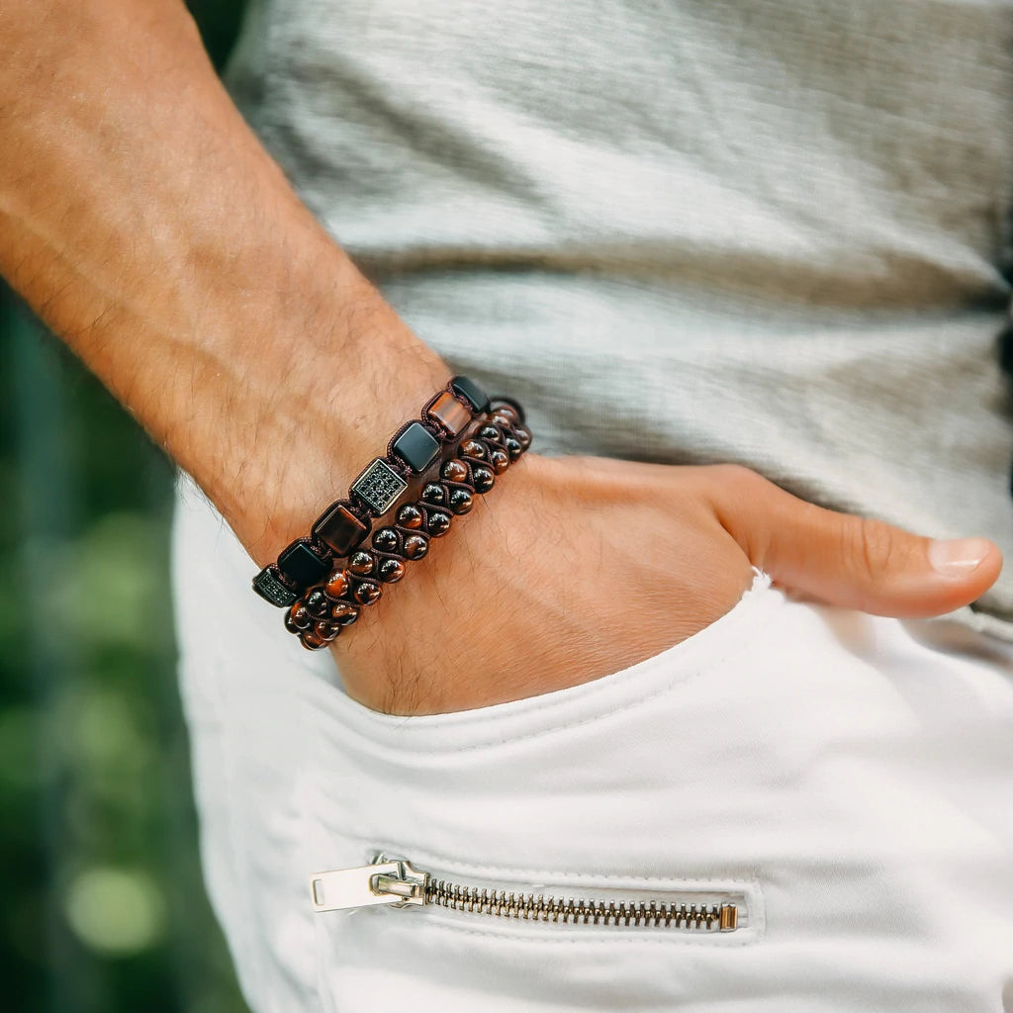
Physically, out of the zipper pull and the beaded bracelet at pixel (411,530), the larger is the beaded bracelet.
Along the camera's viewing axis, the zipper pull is 0.292 metres out.
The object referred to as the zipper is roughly 0.097 metres long.
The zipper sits 0.286 metres from the camera.
